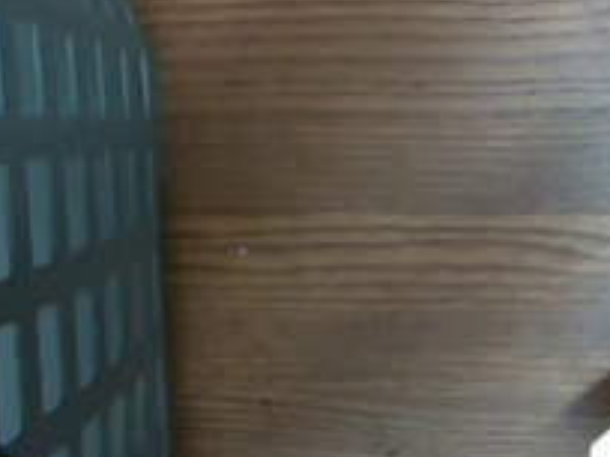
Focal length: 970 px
The spot at pixel (85, 106) is less than 50 centimetres from camera, true? Write 1 for yes and 0 for no.
Answer:
1
Of the spot at pixel (333, 300) and the spot at pixel (16, 28), which sits deeper in the scene?
Answer:
spot at pixel (333, 300)
Judge whether the spot at pixel (261, 324) lies more than 80 centimetres away from the camera. Write 1 for yes and 0 for no.
Answer:
0
Is the spot at pixel (405, 279) less than 20 centimetres out from the lens? Write 1 for yes and 0 for no.
Answer:
0
The spot at pixel (542, 168) — depth, in centimeters?
Answer:
36.2
